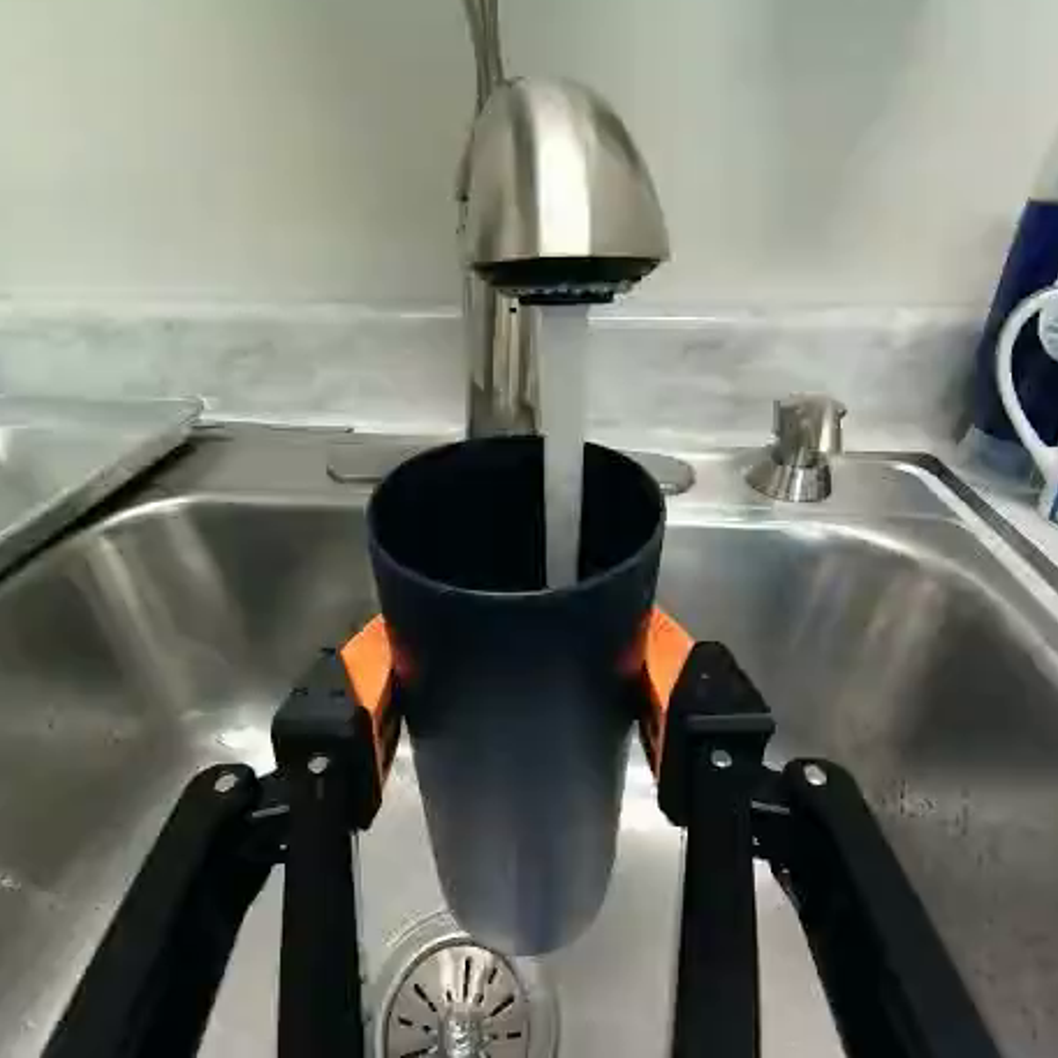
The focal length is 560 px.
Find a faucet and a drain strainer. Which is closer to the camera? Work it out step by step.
Faucet: at (563, 230), depth ≈ 12.0 cm
Drain strainer: at (454, 1001), depth ≈ 32.8 cm
Comparison: 12.0 < 32.8
Closer: faucet
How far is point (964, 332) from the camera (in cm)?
39.0
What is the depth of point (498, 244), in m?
0.12
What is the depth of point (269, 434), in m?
0.46
